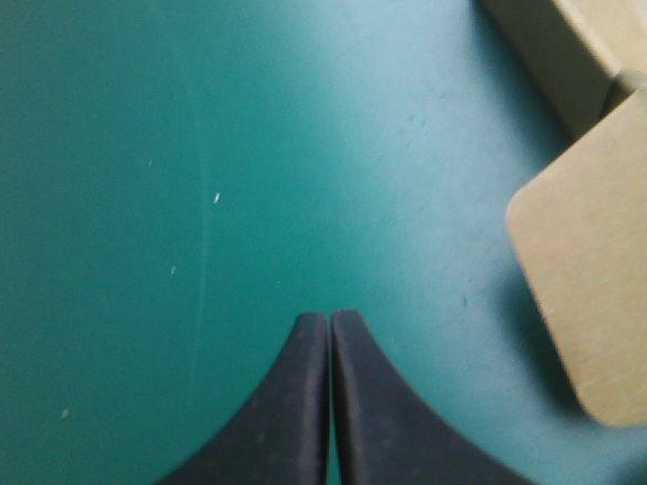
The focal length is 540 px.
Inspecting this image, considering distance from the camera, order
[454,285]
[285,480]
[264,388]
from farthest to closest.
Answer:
[454,285] > [264,388] > [285,480]

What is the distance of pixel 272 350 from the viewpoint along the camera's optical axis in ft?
1.234

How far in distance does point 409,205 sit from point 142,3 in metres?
0.345

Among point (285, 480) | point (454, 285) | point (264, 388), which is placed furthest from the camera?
point (454, 285)

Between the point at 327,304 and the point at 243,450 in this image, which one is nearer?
the point at 243,450

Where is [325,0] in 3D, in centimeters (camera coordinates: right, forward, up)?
(0.1, 46.8, 21.3)

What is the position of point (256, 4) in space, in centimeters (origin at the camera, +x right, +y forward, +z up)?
(-6.2, 48.6, 21.7)

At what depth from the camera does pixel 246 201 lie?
1.376 feet

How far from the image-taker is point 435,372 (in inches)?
13.57

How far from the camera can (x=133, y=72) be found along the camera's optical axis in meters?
0.494

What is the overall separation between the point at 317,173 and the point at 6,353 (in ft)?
0.911

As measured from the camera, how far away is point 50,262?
0.445 m

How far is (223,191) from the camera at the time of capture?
0.428 meters

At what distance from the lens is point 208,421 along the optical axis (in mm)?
372

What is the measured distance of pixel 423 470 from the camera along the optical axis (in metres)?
0.064

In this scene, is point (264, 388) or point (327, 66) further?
point (327, 66)

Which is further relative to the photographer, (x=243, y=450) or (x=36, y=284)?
(x=36, y=284)

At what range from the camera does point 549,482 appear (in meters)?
0.312

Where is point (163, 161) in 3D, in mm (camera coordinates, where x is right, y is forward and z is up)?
(-133, 451, 68)

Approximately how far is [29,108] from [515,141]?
437 mm

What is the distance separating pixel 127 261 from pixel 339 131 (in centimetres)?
19.5

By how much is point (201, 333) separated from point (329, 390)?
0.301 meters

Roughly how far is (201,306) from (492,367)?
0.204m
